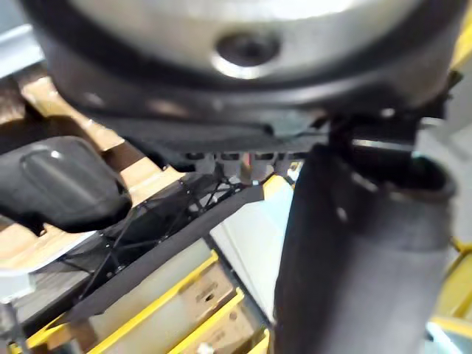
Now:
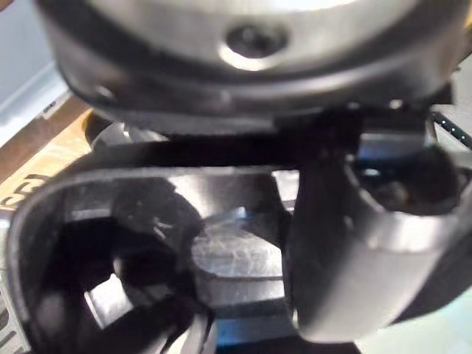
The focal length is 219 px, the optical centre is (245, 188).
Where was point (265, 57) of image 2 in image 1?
moved
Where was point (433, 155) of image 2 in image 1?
on the gripper
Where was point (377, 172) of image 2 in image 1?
moved
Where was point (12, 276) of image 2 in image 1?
out of view
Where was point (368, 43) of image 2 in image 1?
moved
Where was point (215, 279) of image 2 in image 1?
out of view
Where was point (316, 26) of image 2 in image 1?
moved
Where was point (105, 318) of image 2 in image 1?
out of view
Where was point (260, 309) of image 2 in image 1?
out of view
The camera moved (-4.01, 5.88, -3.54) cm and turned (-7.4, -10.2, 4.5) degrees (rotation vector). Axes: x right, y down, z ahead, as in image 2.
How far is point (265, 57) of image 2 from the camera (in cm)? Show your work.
Match in image 1: it moved, so can't triangulate
Depth ≈ 4.9 cm
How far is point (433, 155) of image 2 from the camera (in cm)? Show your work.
Match in image 1: it moves with the camera, so can't triangulate
Depth ≈ 4.4 cm
